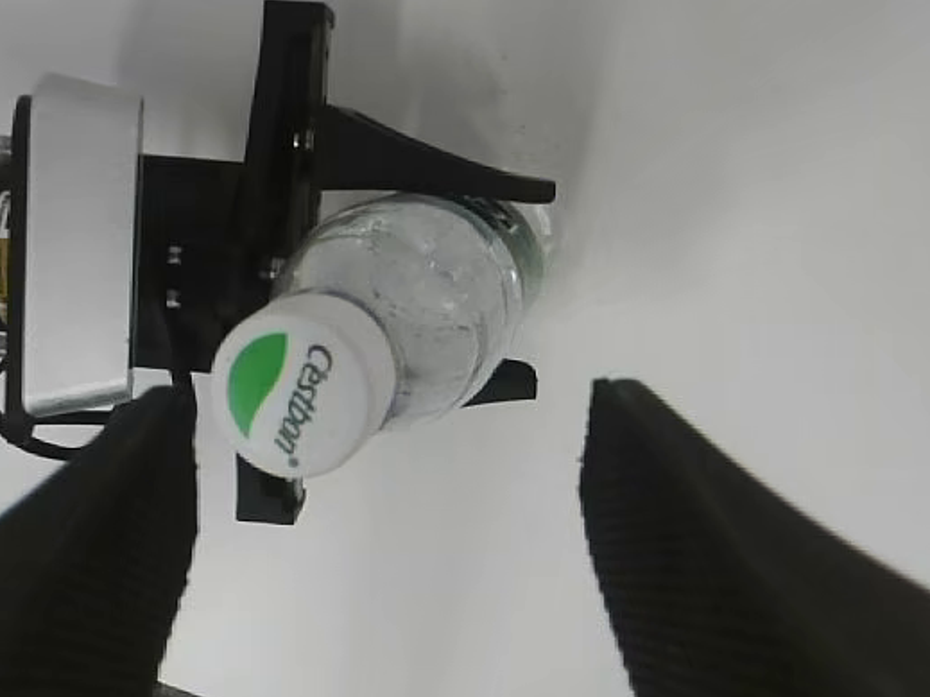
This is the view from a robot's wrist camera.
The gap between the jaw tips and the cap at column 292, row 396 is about 0.028 meters.
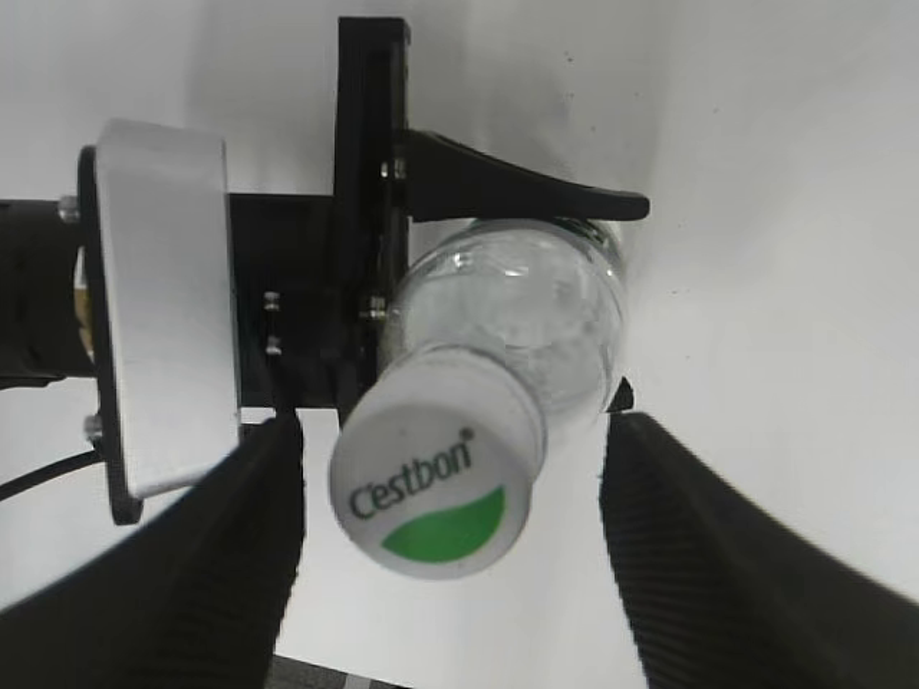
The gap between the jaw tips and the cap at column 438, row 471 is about 0.025 meters.
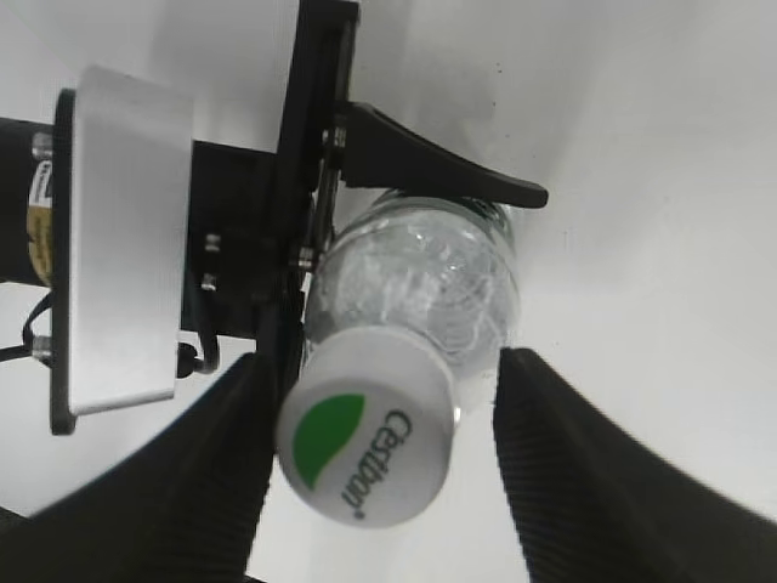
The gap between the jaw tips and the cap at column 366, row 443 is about 0.033 meters.
